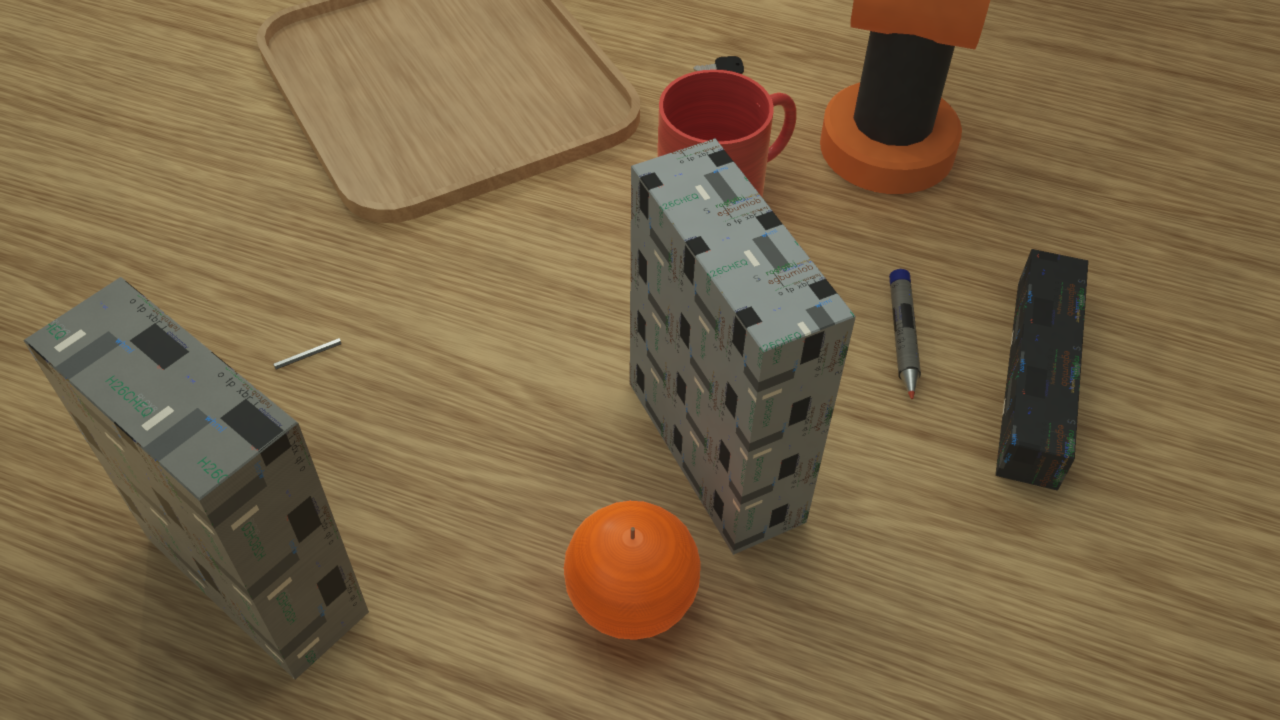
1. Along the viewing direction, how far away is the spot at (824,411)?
About 684mm from the camera.
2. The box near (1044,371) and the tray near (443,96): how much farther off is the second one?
234mm, approximately.
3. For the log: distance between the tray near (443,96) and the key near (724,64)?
Just about 259mm.
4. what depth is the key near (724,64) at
1087mm from the camera.
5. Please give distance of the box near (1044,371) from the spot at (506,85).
I'd say 536mm.
